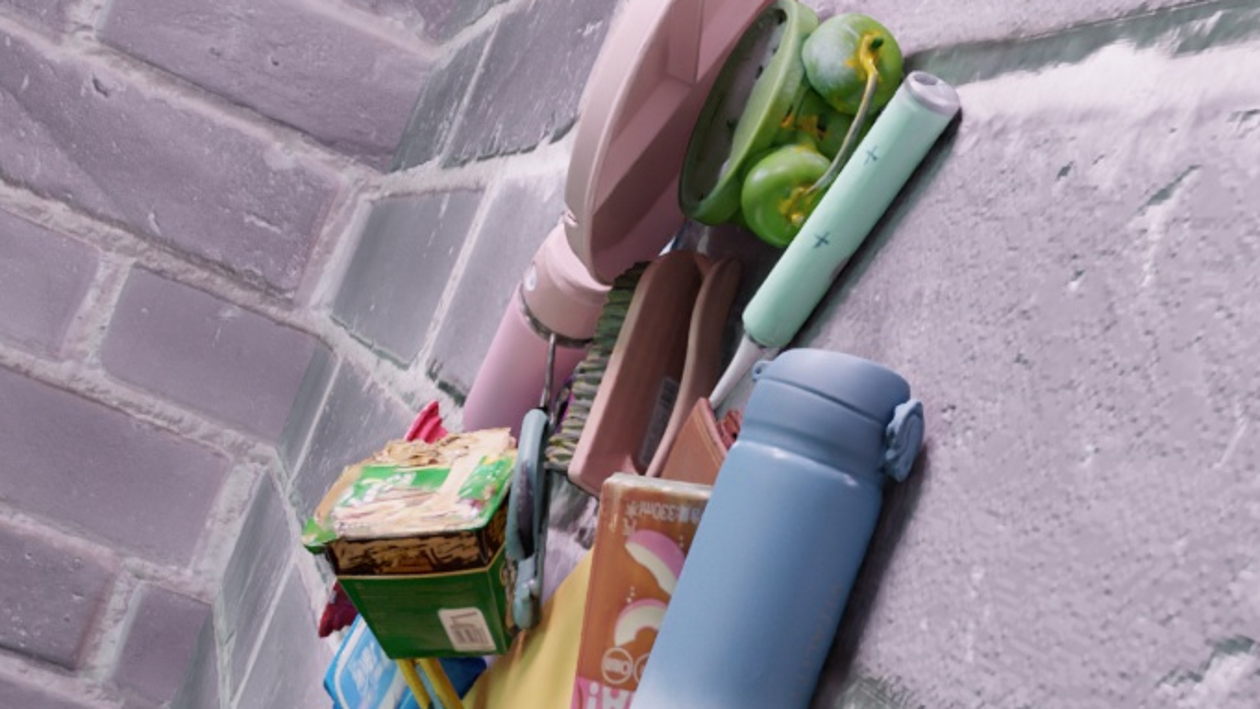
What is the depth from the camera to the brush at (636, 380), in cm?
89.1
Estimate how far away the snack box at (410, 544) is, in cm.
100.9
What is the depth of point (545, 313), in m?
1.038
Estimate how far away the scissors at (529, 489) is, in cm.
93.5
